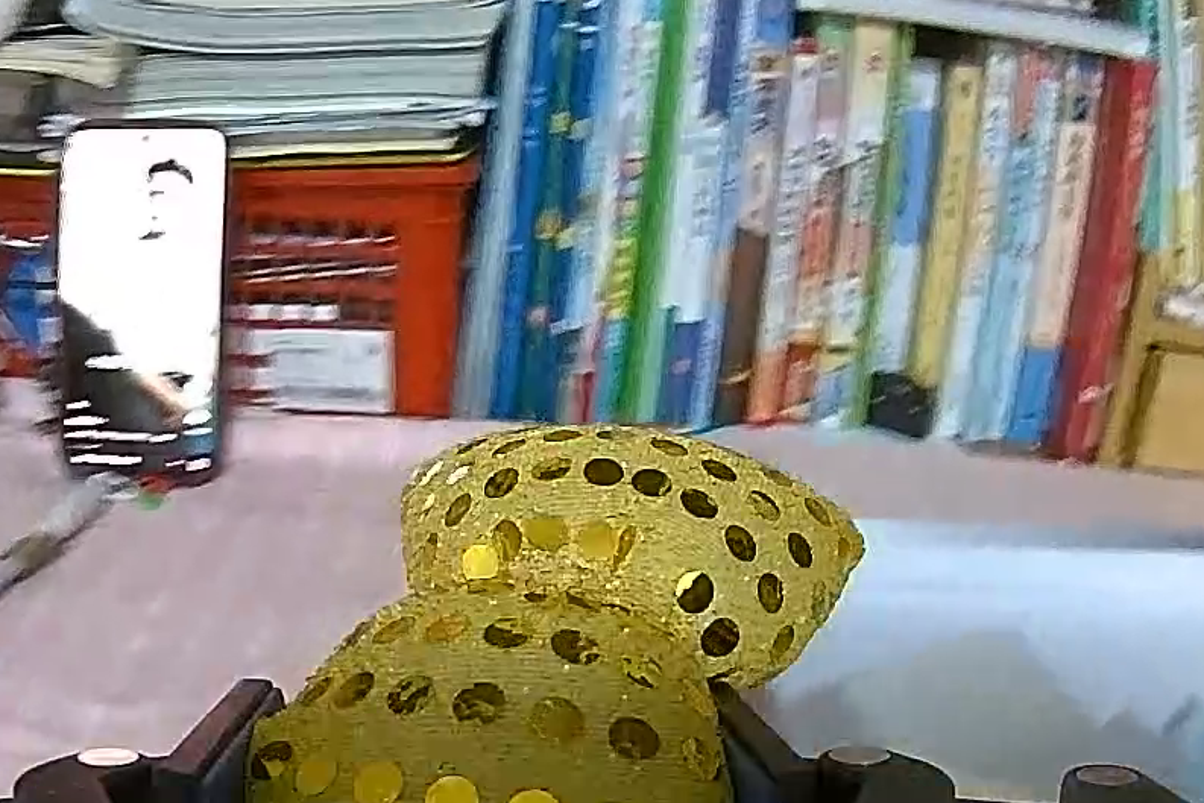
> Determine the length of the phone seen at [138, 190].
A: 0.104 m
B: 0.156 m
B
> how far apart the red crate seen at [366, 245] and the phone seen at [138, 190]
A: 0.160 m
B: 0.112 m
B
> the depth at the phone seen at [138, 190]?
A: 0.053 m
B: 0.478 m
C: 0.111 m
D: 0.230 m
B
